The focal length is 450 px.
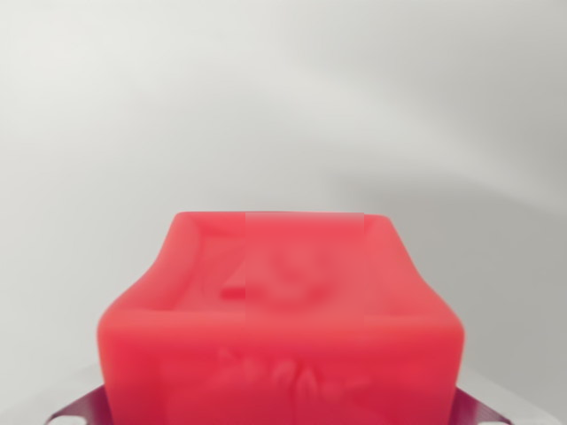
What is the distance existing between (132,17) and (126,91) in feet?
0.092

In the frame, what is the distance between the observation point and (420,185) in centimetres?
19.2

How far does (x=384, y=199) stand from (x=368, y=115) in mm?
37

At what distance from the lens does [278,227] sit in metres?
0.107

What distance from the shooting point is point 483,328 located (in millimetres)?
211

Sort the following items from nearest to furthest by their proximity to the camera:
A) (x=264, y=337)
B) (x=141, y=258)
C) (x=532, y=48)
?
1. (x=264, y=337)
2. (x=532, y=48)
3. (x=141, y=258)

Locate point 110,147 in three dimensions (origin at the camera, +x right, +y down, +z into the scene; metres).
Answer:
(-0.075, -0.028, 0.187)

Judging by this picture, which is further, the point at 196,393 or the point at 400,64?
the point at 400,64

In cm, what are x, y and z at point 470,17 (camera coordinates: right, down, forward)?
(6.9, -7.6, 17.4)

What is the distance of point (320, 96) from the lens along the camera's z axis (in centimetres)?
18.2

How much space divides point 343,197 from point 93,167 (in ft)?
0.349

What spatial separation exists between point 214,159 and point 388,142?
0.073 meters

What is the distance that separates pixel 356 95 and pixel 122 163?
10.1 cm

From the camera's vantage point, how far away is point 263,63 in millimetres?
178

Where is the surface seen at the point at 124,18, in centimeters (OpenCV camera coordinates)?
(-6.4, -7.5, 17.4)

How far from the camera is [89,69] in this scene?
179mm

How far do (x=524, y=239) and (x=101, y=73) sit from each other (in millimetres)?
191

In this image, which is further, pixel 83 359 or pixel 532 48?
pixel 83 359

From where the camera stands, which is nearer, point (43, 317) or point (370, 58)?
point (370, 58)

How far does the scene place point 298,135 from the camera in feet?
0.611

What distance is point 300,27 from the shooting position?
175mm

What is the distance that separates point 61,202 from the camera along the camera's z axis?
7.62 inches

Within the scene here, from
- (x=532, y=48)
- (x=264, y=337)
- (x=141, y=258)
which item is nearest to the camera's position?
(x=264, y=337)
